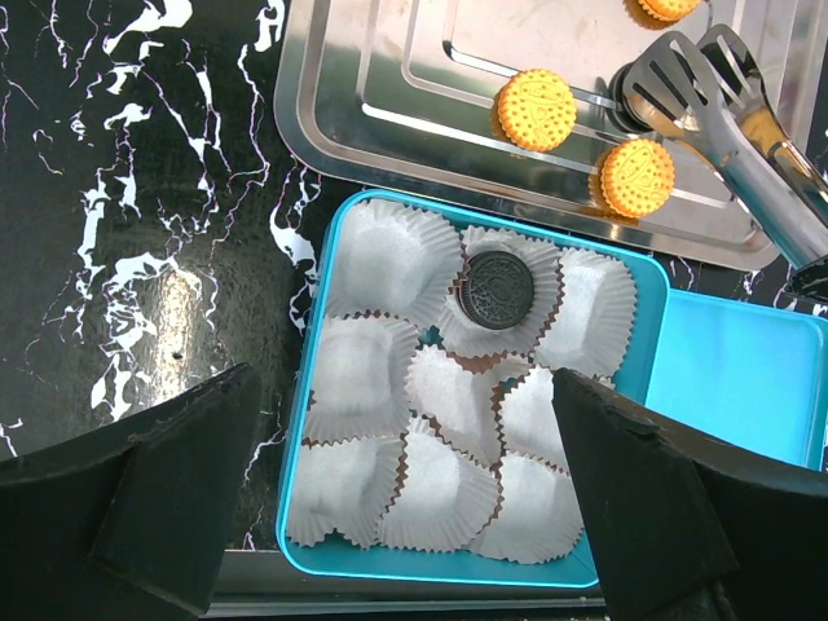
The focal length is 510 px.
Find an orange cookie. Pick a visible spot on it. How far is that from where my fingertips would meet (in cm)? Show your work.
Where the fingertips would meet: pixel (409, 380), depth ≈ 14.9 cm
Orange cookie: pixel (536, 104), depth ≈ 29.3 cm
Ahead = object depth − fingertip depth = 29.3 − 14.9 = 14.4 cm
Right of the fingertips ≈ 7.2 cm
Down from the fingertips ≈ -14.3 cm
Total distance = √(ahead² + right² + down²) = √(14.4² + 7.2² + (-14.3)²) = 21.5 cm
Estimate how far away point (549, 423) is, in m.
0.292
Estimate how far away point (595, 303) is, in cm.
31.6
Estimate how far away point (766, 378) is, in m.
0.361
